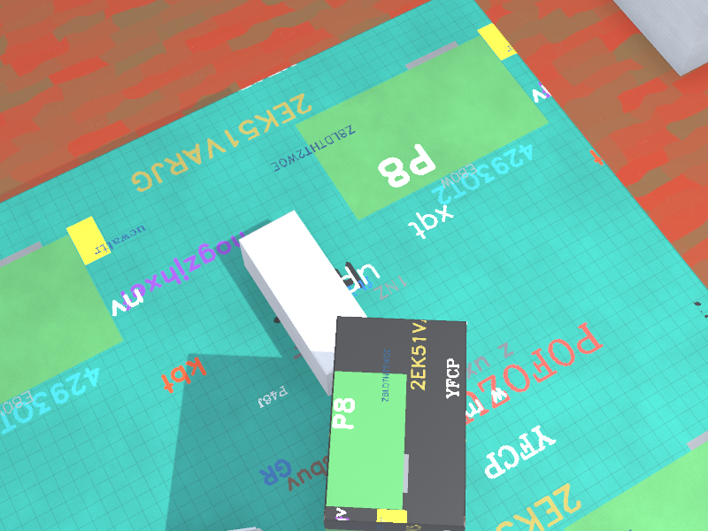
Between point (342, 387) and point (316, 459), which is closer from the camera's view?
point (342, 387)

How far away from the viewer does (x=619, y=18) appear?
5.461 ft

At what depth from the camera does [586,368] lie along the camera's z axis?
669 millimetres

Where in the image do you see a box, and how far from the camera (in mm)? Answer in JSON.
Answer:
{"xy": [397, 426], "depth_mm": 481}

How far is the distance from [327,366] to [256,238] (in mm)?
96

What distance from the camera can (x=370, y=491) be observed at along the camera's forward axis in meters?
0.468

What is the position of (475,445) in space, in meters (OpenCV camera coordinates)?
(0.073, 0.108, 0.648)

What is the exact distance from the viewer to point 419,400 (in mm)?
486

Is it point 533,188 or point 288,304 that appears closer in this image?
point 288,304

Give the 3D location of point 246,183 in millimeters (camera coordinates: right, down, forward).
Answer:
(-73, -55, 732)

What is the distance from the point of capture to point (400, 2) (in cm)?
168.4

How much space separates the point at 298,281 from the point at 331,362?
0.185ft

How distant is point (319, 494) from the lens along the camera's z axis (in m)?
0.636

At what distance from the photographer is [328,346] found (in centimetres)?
63.6

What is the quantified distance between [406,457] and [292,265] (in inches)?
8.42

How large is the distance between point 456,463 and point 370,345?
2.64 inches

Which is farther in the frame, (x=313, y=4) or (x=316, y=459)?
(x=313, y=4)

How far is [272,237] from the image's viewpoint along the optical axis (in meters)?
0.669
